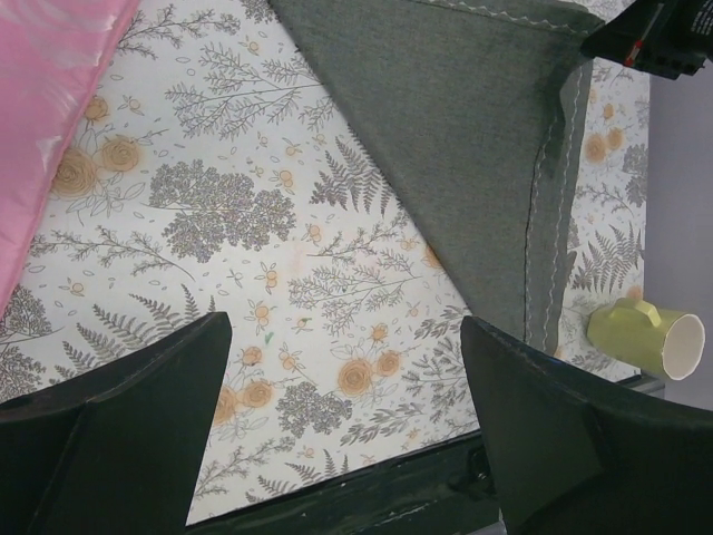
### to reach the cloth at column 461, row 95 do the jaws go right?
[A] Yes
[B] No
A

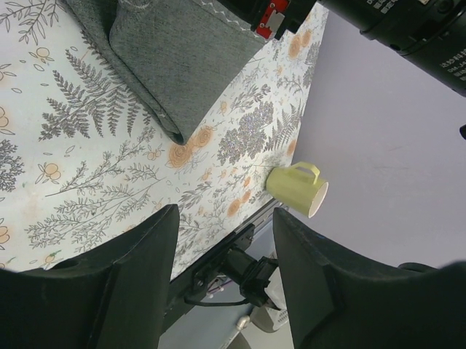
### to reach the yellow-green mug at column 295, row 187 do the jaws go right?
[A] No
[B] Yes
B

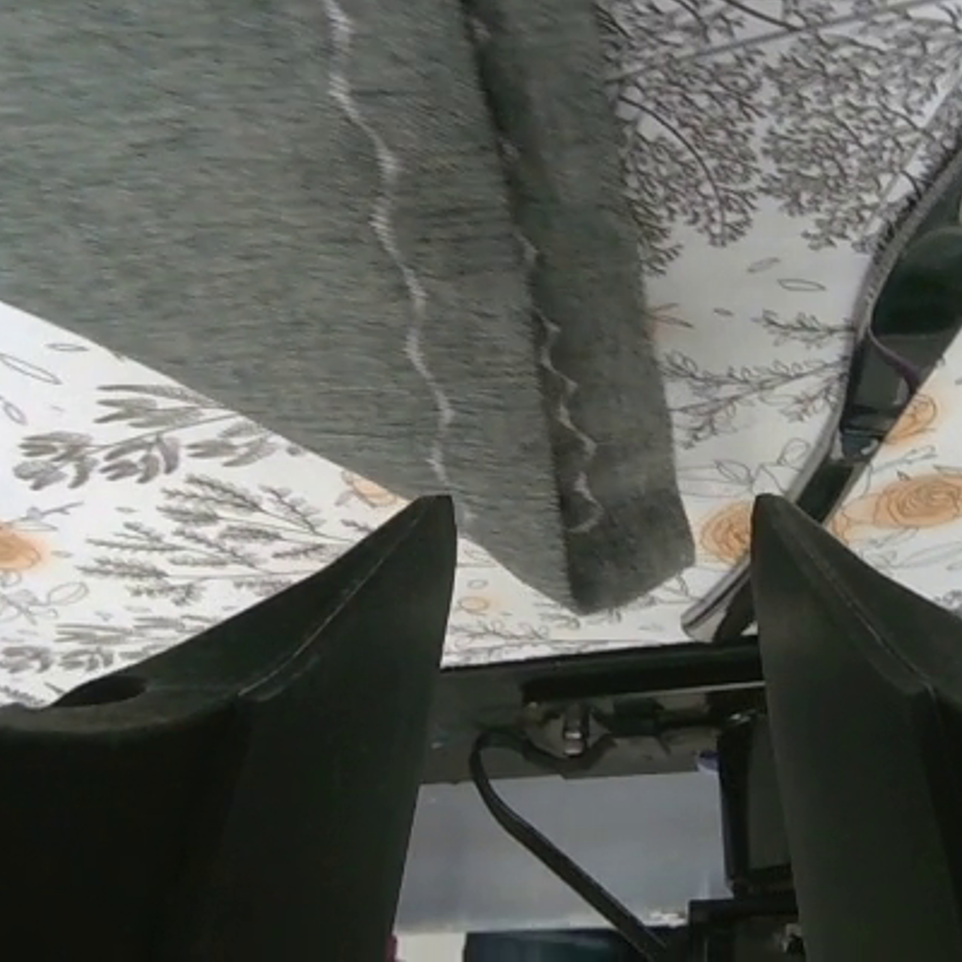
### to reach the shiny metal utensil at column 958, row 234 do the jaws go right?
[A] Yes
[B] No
A

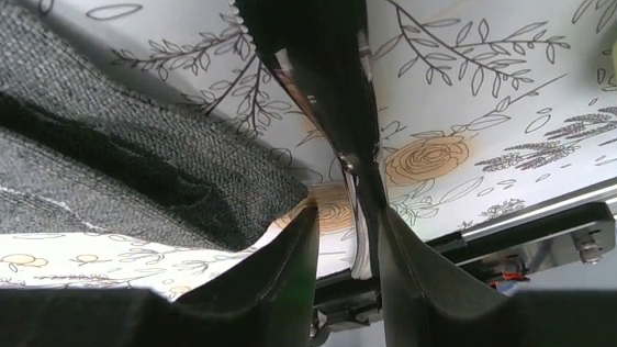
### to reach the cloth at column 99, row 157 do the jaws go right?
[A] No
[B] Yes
A

